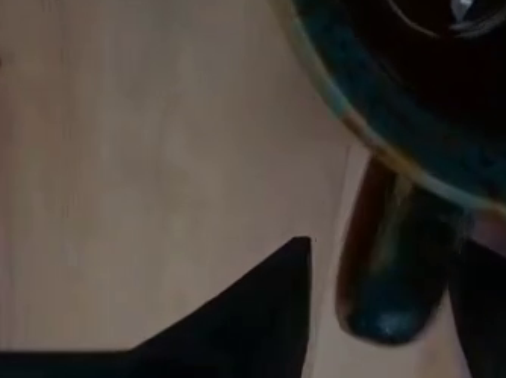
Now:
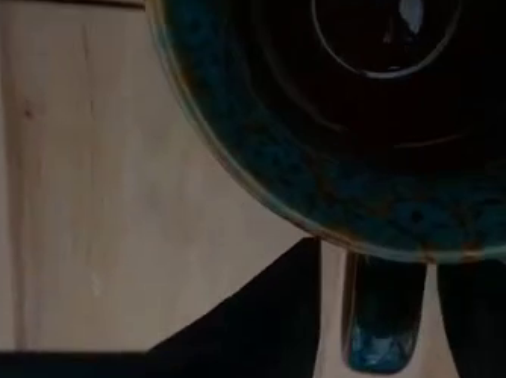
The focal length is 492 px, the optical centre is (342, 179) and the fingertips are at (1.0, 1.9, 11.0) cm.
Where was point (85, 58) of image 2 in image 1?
[56, 1]
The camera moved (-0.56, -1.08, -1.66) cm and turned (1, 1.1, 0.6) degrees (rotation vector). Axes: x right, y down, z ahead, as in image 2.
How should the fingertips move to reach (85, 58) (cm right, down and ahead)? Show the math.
In image 1: (56, 1)
Lens distortion: small
Corrected for the turn = (56, 1) rotated by (-1, -1.1, -0.6) degrees = (43, 12)
Disparity in y = 12 - 58 = -46 px
Pixels from centre = 12 - 179 = -167 px
Depth = (focal length * move down - pixels from centre * move ahead) / disparity = (492 * (-1.08) - (-167) * (-1.66)) / (-46) = (-531.36 - 277.22) / (-46) = -808.58 / (-46) = 17.6 cm
Right of the camera = (x - centre x) * depth / focal length = (85 - 342) * 17.6 / 492 = -9.2 cm
Down from the camera = (y - centre y) * depth / focal length = (58 - 179) * 17.6 / 492 = -4.3 cm
From the fingertips = (right, down, depth) - fingertips = (-9.2, -4.3, 17.6) - (1.0, 1.9, 11.0) = (-10.2, -6.2, 6.6) cm
Would closing now pinch that exact spot? no
